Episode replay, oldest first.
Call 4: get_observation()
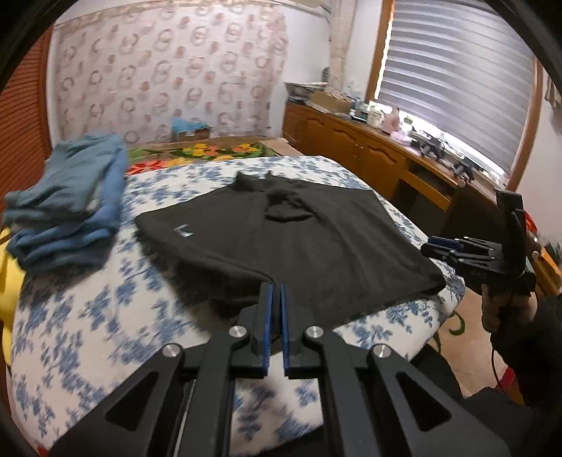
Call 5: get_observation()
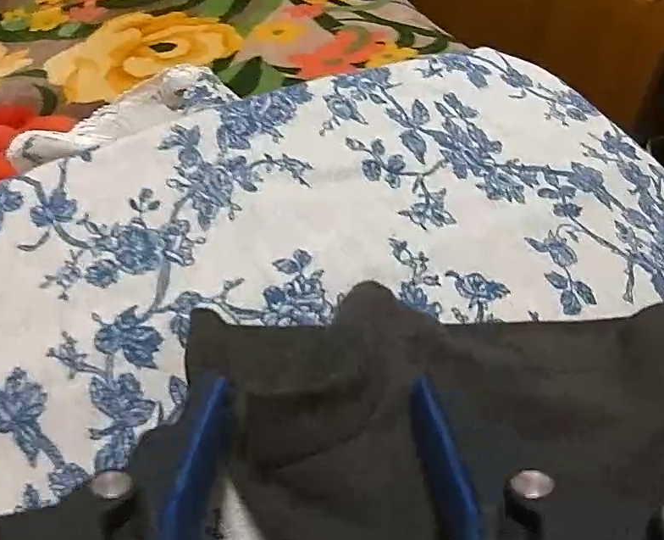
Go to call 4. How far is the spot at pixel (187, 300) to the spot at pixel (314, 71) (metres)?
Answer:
2.636 metres
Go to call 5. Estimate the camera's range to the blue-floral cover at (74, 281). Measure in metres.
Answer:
0.155 metres
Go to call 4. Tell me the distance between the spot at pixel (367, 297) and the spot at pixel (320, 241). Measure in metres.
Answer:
0.098 metres
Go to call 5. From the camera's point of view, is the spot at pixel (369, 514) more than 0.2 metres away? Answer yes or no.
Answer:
No
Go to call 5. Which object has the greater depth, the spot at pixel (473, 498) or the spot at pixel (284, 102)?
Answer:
The spot at pixel (284, 102)
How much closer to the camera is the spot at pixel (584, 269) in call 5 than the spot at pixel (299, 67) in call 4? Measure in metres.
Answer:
1.661 metres
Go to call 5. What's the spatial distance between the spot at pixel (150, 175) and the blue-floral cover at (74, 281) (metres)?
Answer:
0.053 metres
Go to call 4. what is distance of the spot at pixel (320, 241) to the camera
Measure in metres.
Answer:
0.283 metres
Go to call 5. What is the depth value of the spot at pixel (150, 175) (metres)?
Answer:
0.186 metres
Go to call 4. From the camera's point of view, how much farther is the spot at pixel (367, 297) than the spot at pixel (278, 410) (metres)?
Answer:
0.093 metres
